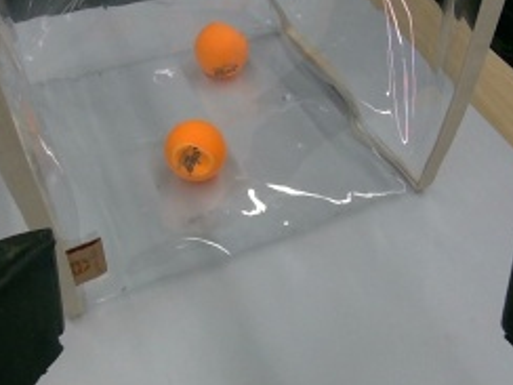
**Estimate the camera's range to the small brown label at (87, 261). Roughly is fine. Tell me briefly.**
The camera is separated from the small brown label at (87, 261) by 0.22 m.

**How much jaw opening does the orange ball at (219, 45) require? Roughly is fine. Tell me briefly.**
Width-wise, the orange ball at (219, 45) comes in at 0.04 m.

